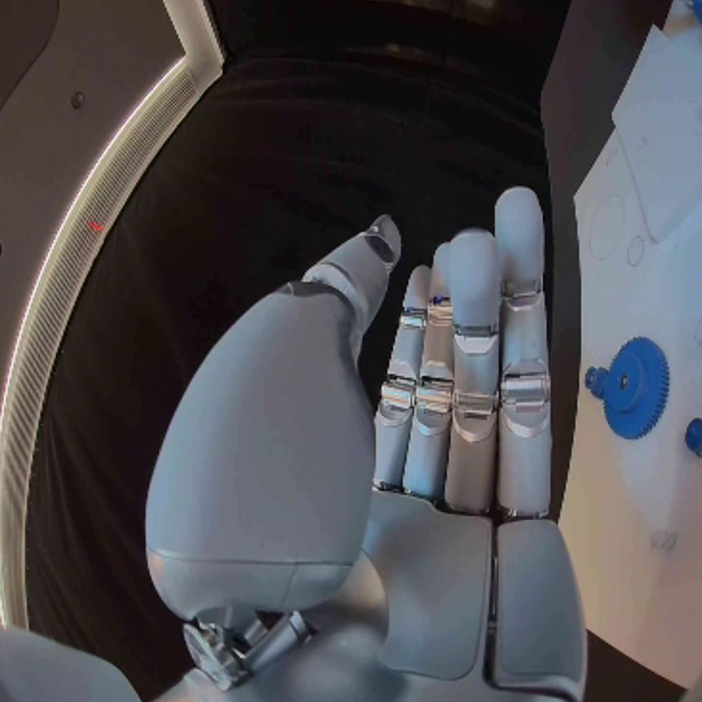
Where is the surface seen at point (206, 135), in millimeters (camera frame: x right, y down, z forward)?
(-644, -758, 892)

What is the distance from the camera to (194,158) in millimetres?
863

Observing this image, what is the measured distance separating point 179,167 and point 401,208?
951 millimetres

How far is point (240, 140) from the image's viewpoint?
0.83 meters

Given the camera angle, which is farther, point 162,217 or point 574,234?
point 162,217

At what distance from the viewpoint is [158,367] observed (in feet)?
2.15

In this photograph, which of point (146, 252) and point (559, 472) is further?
point (146, 252)

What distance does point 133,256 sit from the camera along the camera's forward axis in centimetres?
77.9

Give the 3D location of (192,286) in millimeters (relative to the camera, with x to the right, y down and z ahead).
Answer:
(-484, -154, 702)

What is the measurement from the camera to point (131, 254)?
785 millimetres

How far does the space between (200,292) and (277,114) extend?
650 mm

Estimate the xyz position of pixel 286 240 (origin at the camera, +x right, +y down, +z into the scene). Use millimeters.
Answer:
(-181, -247, 692)

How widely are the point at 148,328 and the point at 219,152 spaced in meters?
0.61

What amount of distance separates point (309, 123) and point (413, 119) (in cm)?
37.2

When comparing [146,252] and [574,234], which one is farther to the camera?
[146,252]

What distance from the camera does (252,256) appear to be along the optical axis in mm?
696

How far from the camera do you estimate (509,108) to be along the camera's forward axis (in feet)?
2.42

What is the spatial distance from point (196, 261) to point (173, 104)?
0.96 metres

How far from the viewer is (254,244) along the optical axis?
0.70 meters

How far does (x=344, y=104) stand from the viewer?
2.645 ft

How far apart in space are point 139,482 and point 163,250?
62.2cm
